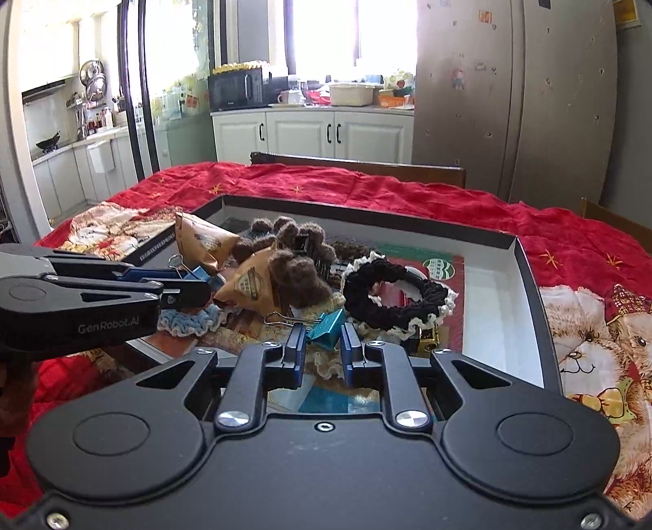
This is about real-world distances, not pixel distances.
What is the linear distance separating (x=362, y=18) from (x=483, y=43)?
1137mm

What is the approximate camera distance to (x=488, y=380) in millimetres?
69

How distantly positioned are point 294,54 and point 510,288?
227.6 cm

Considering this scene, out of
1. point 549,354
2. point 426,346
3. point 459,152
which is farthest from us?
point 459,152

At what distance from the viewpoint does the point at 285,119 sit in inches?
66.37

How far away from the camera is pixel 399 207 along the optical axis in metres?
0.382

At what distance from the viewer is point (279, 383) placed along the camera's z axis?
87mm

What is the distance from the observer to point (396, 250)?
0.276 m

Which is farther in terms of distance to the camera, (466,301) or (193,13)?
(193,13)

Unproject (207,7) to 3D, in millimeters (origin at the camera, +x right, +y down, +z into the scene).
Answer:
(-880, -1871, 1576)

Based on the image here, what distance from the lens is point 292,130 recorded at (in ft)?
5.600

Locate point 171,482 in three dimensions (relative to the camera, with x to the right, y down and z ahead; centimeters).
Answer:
(-2.5, 3.7, 3.4)

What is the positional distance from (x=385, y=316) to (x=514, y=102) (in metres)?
1.204

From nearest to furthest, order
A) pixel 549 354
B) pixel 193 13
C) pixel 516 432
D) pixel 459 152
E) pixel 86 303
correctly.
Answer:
pixel 516 432
pixel 86 303
pixel 549 354
pixel 459 152
pixel 193 13

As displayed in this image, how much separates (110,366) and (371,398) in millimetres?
183

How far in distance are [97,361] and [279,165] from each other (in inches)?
17.23

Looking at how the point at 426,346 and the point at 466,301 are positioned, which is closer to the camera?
the point at 426,346

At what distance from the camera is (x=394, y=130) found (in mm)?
1492

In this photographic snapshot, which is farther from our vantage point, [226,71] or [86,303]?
[226,71]

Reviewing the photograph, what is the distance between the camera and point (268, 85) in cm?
169.0

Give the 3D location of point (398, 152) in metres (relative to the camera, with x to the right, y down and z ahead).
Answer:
(0.398, -0.561, 1.542)

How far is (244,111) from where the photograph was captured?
1.728 meters

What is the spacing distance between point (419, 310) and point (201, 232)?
0.165 metres
